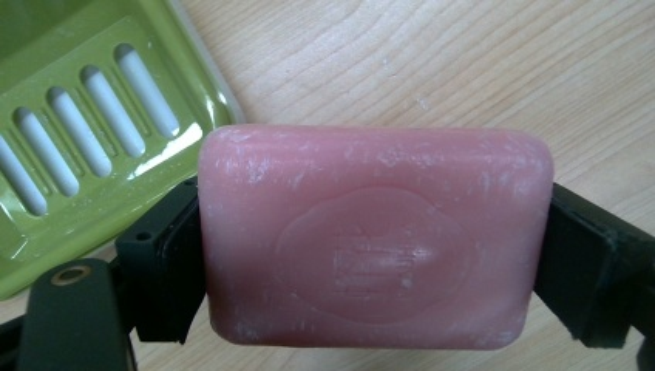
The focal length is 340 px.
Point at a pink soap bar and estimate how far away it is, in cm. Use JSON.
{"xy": [376, 235], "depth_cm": 7.2}
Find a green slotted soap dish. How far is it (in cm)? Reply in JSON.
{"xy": [73, 132], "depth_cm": 14.4}
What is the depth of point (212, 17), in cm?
14.5
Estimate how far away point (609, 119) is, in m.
0.150
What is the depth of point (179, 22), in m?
0.114
